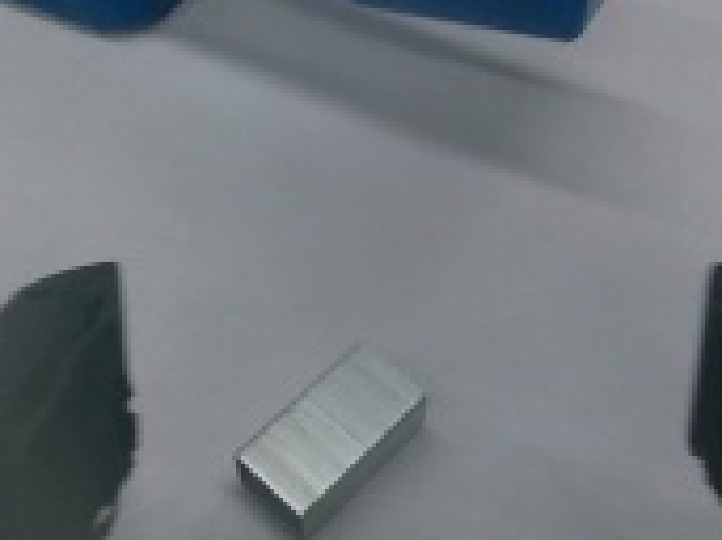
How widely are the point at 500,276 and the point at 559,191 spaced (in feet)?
0.068

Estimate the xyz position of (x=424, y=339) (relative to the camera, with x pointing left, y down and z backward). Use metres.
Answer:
(-0.009, 0.010, -0.137)

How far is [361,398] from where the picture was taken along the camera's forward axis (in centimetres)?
12.5

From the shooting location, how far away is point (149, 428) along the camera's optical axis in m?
0.128

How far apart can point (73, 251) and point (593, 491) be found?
0.087m

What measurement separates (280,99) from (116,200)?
36 mm

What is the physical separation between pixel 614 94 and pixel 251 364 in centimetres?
8.5

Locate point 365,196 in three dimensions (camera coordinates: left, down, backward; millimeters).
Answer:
(-1, -12, -154)

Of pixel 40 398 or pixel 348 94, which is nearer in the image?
pixel 40 398

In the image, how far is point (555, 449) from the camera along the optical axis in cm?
12.7

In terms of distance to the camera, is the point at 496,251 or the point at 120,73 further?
the point at 120,73

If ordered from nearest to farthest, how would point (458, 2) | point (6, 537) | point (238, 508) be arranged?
point (6, 537), point (238, 508), point (458, 2)

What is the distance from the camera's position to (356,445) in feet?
0.394

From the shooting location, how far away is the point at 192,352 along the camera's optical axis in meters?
0.136

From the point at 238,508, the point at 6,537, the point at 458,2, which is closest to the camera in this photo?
the point at 6,537

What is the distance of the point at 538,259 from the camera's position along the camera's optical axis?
146 millimetres

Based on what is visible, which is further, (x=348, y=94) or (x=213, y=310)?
(x=348, y=94)

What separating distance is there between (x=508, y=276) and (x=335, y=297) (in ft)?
0.089

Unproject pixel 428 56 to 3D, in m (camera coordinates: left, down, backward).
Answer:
(-0.013, -0.041, -0.175)

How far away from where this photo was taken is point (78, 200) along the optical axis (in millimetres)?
154

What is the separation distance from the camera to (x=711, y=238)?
5.87 inches

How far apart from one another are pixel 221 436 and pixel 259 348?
0.050ft

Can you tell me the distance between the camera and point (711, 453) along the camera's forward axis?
9.1 centimetres
